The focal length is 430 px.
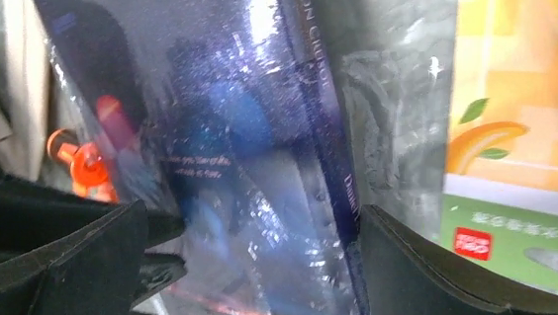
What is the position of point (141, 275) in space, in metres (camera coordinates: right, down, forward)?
(-0.058, 0.050, 0.179)

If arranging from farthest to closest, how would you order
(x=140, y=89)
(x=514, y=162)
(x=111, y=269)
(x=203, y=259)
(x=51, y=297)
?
(x=203, y=259)
(x=140, y=89)
(x=514, y=162)
(x=111, y=269)
(x=51, y=297)

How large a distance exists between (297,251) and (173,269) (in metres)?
0.059

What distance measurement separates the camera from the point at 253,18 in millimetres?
135

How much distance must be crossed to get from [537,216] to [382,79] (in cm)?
6.6

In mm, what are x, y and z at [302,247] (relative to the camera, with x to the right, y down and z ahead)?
(9, 34, 165)

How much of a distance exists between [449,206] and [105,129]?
0.160 metres

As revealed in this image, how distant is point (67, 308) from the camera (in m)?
0.089

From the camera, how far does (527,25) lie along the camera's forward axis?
0.117 metres

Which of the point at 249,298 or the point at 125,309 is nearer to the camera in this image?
the point at 125,309

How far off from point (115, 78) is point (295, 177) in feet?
0.317

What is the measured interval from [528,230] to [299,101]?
85 millimetres

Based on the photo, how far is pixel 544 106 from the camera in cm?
12.3

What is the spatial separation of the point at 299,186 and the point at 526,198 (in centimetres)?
7.3

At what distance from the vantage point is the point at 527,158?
0.131 meters

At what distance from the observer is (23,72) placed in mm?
272

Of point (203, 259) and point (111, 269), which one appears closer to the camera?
point (111, 269)

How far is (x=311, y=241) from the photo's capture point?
0.161 m

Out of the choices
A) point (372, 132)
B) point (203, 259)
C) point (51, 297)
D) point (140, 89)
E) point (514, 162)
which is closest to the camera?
point (51, 297)

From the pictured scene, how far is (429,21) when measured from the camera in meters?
0.131

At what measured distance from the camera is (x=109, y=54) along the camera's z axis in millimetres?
184

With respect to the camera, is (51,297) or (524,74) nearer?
(51,297)

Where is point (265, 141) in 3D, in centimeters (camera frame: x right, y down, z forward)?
(-0.5, -0.6, 15.4)
